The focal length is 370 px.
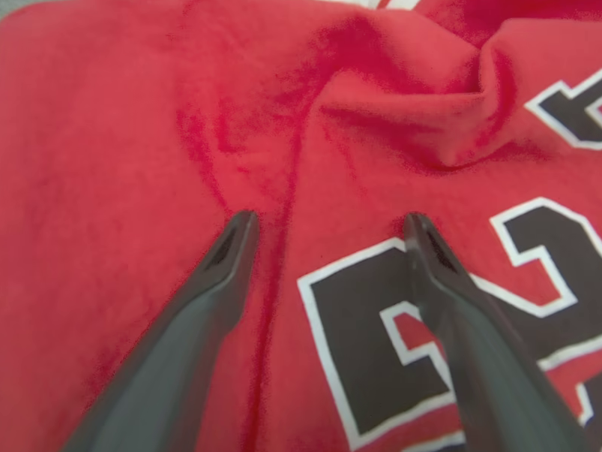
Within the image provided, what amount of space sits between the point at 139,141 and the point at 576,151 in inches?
4.95

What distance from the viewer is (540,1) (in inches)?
4.22

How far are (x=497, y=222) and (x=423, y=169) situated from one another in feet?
0.085

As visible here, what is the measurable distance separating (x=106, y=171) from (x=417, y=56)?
94mm

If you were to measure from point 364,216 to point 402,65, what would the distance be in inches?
1.82

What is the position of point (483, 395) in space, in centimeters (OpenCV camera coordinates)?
(3.1, 2.9, 6.1)

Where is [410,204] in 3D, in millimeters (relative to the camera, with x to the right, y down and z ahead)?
(32, -6, 104)

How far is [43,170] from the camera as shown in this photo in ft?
0.320

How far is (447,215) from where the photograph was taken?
103 mm

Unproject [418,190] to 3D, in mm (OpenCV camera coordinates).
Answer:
(35, -11, 105)

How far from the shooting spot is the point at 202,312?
0.245ft

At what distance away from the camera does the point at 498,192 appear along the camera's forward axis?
103 mm

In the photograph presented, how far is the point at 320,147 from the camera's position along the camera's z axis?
0.106m

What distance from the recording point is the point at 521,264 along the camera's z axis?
0.320 ft

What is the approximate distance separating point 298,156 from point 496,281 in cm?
6.6

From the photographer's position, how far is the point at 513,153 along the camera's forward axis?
102 mm

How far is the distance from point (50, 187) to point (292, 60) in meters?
0.075

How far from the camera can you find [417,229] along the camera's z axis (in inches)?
3.62
